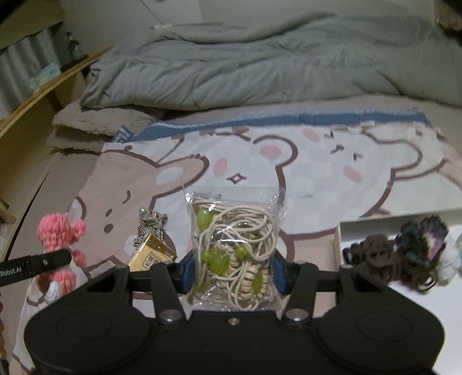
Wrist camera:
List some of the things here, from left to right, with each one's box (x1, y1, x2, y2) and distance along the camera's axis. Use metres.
1. pink crochet doll: [37, 213, 86, 296]; 0.171 m
2. beige fluffy pillow: [52, 102, 167, 136]; 0.571 m
3. gray blanket: [81, 14, 462, 111]; 0.593 m
4. gold box: [128, 234, 177, 271]; 0.289 m

